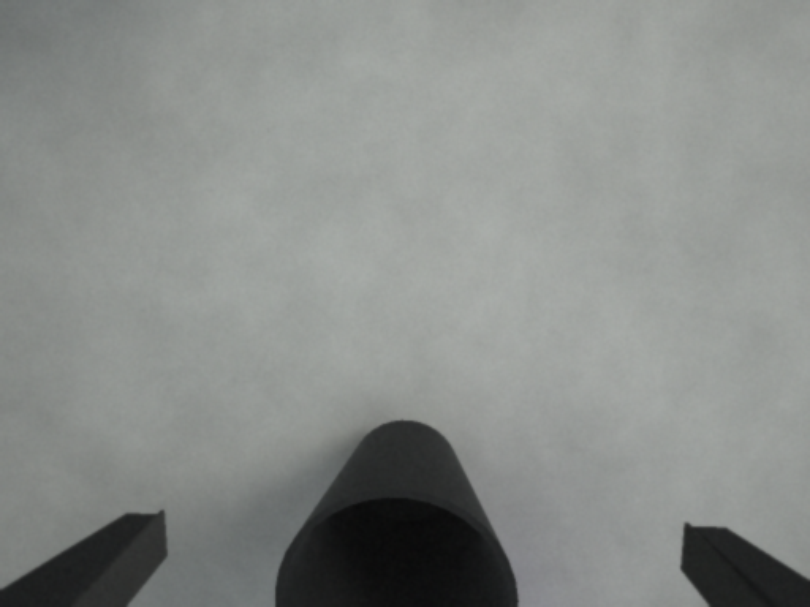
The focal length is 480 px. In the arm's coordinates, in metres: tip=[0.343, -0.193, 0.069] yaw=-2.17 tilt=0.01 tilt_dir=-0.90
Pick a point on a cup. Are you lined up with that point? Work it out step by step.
Cup: pixel (397, 533)
Going straight down, the gripper lands at: (420, 355)
Gap right in the image: about -0.011 m
Gap up in the image: about -0.095 m
Image right, in the arm's axes = (cos(yaw), sin(yaw)) = (cos(-2.17), sin(-2.17)) = (-0.564, -0.826)
Image up, in the arm's axes = (-sin(yaw), cos(yaw)) = (0.826, -0.564)
Move = gap right * image right + gap up * image up = -0.011 * (-0.564, -0.826) + (-0.095) * (0.826, -0.564) = (-0.072, 0.063) m
Goal = tip + move = (0.343, -0.193) + (-0.072, 0.063) = (0.271, -0.130) m
Length of the move = sqrt((-0.072)^2 + 0.063^2) = 0.096 m
Lined up (within 0.02 m)? 0.096 >= 0.02, so no
